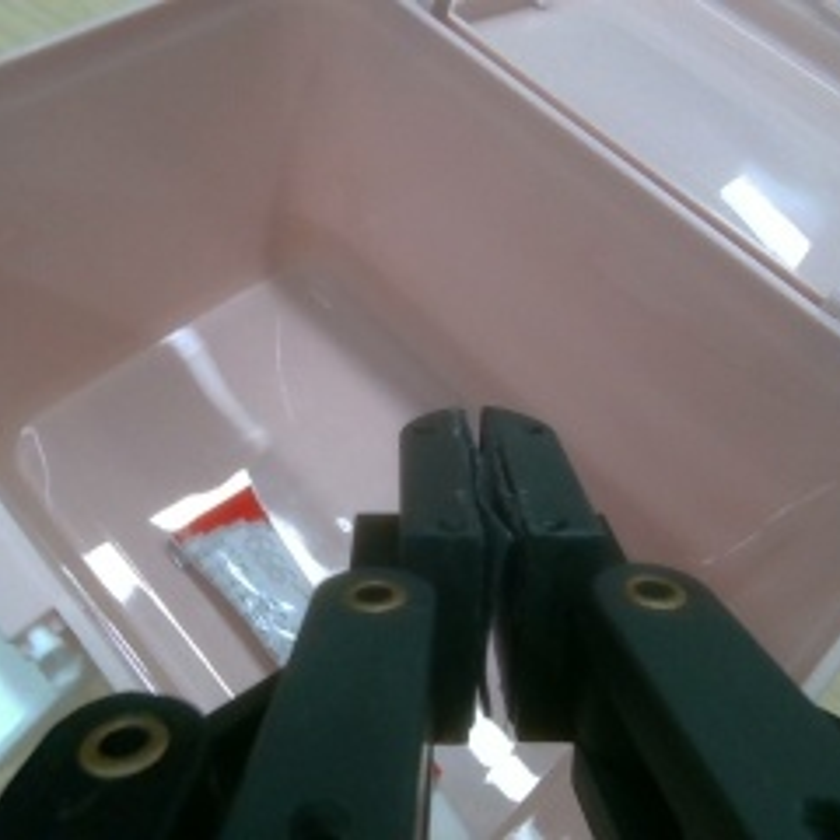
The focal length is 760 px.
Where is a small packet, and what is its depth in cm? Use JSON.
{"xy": [229, 547], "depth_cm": 25.4}
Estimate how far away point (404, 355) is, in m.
0.300
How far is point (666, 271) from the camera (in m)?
0.193
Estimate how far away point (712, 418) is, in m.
0.211
